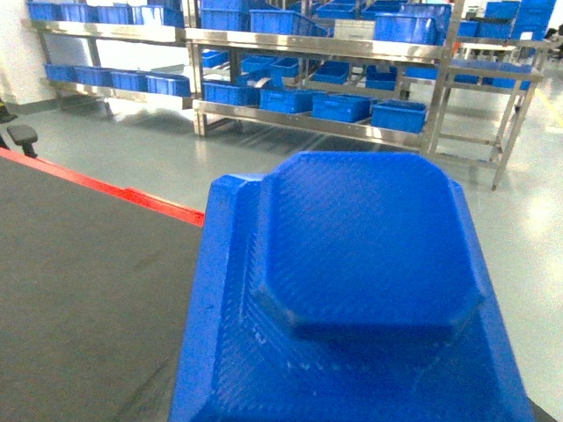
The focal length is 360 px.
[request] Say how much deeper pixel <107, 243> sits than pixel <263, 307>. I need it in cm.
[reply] 41.9
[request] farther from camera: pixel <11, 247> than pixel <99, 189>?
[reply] nope
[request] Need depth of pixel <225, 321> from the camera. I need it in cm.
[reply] 7.1
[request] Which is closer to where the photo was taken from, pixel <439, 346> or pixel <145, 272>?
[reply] pixel <439, 346>
